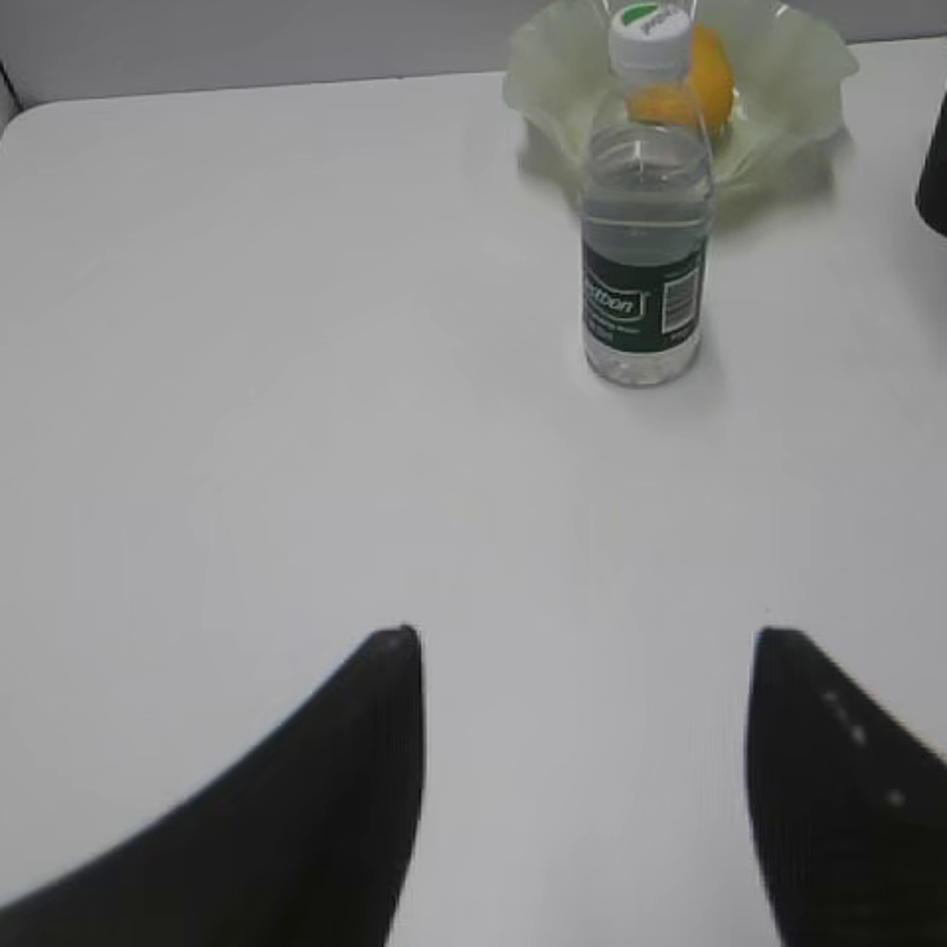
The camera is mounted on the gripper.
What's the forward offset of the bottle from the fingertips along the tool axis? 12.4 inches
Vertically, in the gripper's view, how far is the bottle from the jaws' center line? 1.5 inches up
Is the gripper currently to the right of the bottle, so that it must move left? Return a boolean. false
